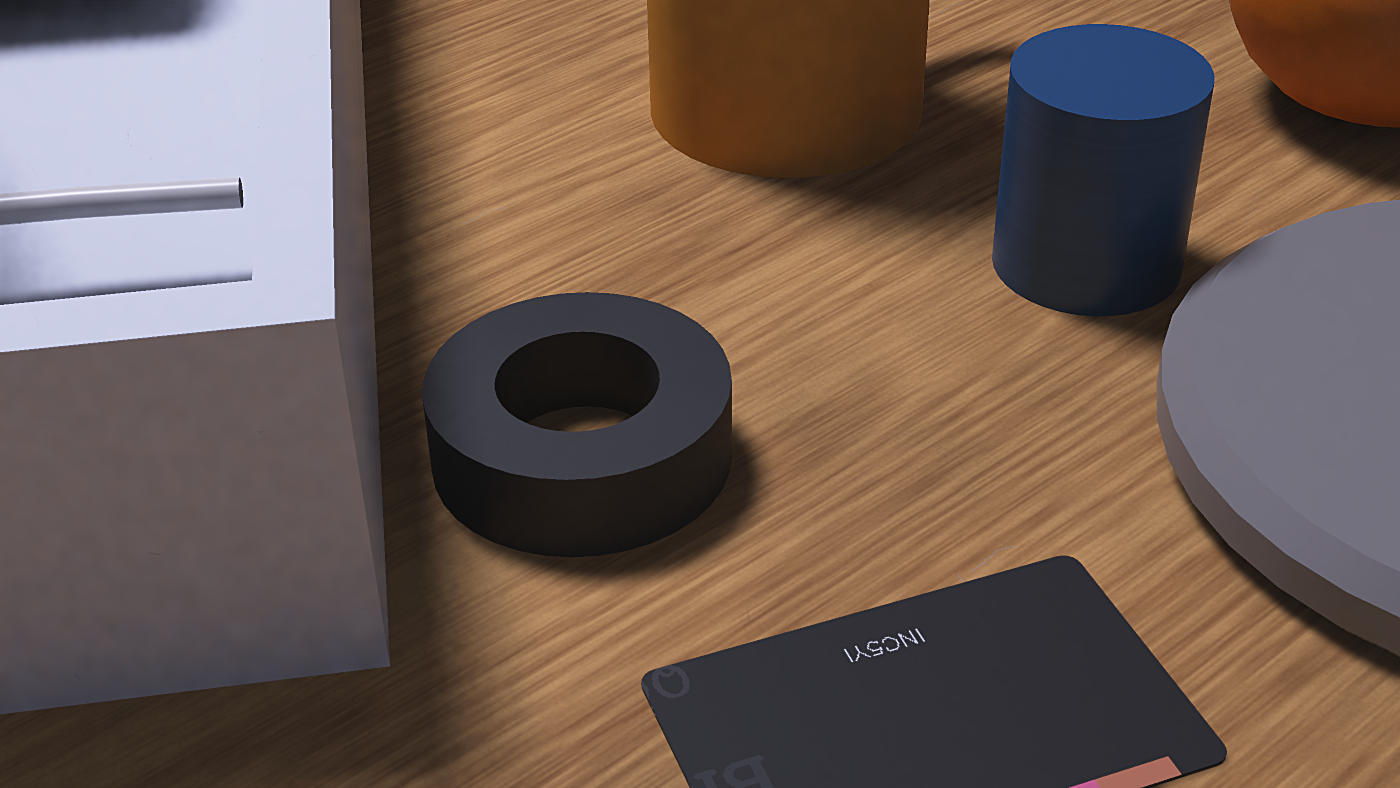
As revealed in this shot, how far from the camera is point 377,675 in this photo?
335 millimetres

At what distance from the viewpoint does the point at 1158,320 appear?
16.38 inches

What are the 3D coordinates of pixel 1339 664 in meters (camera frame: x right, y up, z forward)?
(0.112, -0.047, 0.334)

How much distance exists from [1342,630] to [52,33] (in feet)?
1.222

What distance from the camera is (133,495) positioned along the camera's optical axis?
0.305 meters

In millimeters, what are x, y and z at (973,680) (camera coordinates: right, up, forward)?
(47, -50, 331)

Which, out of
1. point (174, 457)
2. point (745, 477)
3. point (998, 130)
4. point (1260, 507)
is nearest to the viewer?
point (174, 457)

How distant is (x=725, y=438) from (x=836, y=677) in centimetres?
5.8

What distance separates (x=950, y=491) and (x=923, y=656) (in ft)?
0.152

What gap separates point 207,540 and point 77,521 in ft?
0.067

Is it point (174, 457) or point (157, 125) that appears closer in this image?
point (174, 457)

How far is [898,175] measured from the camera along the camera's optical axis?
0.465 metres

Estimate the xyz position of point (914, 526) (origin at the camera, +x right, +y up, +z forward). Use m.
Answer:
(0.041, -0.025, 0.364)

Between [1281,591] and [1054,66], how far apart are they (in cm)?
12.4

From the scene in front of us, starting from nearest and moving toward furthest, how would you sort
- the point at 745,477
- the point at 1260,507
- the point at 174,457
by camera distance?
the point at 174,457 → the point at 1260,507 → the point at 745,477

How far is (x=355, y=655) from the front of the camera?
0.334 metres

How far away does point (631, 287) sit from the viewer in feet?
1.406

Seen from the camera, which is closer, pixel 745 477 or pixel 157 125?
pixel 745 477

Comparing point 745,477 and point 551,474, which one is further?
point 745,477

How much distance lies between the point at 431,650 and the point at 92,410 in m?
0.078

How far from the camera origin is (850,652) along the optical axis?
33.6 centimetres

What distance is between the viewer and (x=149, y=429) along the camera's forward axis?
0.298 m

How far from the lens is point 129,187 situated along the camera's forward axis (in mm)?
415
